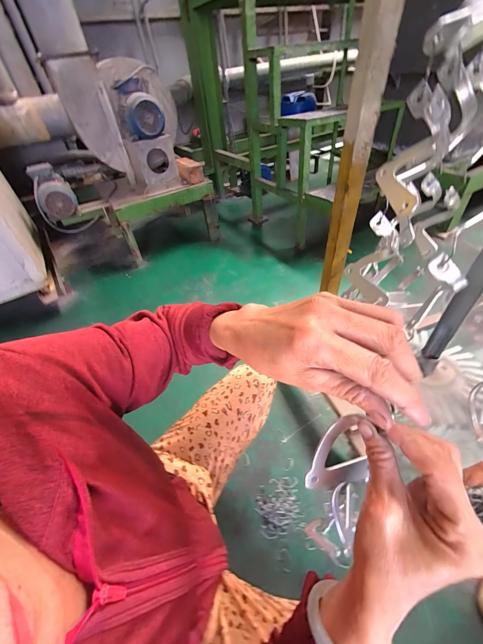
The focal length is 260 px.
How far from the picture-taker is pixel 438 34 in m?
0.217

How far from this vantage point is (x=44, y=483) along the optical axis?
6.57 inches

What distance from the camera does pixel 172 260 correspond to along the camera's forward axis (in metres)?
1.688

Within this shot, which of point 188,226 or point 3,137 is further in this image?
point 188,226

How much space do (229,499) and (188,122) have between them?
2.376 meters

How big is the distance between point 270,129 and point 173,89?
84.1 centimetres

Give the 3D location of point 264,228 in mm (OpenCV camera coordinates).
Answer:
(153, -633, 1780)

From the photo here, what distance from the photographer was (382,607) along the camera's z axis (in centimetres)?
16.4

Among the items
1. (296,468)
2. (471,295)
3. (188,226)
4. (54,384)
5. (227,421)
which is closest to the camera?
(54,384)

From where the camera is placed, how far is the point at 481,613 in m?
0.518

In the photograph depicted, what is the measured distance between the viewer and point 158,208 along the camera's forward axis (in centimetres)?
142.6

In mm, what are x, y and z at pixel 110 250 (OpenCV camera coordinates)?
(-863, -473, 1752)

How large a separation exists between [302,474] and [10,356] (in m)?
0.748

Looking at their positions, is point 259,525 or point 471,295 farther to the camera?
point 259,525

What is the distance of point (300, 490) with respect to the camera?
70.6 centimetres

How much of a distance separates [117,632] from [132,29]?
2.714m

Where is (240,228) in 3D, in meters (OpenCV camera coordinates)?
(-0.002, -0.663, 1.878)

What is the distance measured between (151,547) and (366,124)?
547mm

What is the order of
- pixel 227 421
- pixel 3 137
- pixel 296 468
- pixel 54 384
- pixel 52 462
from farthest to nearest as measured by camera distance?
pixel 3 137, pixel 296 468, pixel 227 421, pixel 54 384, pixel 52 462

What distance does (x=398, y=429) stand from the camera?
17.7cm

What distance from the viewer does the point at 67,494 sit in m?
0.173

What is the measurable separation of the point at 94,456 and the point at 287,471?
66.0cm

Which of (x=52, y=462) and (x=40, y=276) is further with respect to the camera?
(x=40, y=276)
